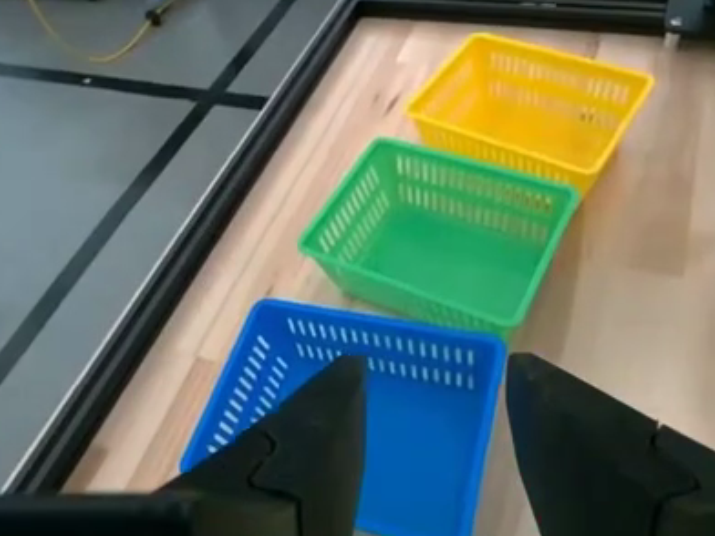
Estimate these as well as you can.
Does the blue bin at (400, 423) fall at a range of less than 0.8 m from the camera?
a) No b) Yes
b)
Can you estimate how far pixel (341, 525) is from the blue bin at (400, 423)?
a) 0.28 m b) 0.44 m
a)
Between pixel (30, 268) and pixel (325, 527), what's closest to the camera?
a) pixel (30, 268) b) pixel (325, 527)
b)
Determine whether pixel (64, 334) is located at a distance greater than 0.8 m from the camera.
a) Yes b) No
a)
